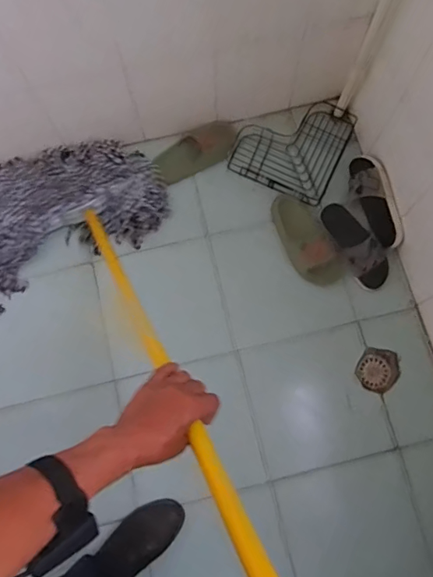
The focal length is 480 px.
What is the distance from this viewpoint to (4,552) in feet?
1.241

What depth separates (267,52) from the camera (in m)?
1.091

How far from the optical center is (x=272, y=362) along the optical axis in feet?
3.731

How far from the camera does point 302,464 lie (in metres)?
1.077

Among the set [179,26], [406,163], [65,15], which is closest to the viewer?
[65,15]

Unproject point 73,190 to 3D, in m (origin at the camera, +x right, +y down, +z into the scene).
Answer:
(-0.355, -0.243, 1.192)

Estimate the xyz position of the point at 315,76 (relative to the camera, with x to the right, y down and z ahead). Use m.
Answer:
(0.243, -0.522, 1.182)

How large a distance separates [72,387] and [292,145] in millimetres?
826

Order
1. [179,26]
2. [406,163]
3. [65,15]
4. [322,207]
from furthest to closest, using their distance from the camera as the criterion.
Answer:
[322,207], [406,163], [179,26], [65,15]

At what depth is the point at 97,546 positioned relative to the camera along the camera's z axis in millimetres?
1001

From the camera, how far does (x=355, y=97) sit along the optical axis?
1.203 metres

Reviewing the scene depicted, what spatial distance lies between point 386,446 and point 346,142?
0.751 m

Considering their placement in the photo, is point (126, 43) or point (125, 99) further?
point (125, 99)

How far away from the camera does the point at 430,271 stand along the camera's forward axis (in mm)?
1062

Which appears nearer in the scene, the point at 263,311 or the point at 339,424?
the point at 339,424

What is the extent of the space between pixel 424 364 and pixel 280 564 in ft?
1.773

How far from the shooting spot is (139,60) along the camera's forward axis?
1.011m

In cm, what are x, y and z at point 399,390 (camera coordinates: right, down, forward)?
(42.2, 23.4, 110.9)

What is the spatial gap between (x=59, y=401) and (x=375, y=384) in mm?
744

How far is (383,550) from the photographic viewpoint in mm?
1062

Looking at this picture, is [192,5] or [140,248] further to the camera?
[140,248]

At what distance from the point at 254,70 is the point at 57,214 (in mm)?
589

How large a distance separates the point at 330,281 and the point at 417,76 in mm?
468
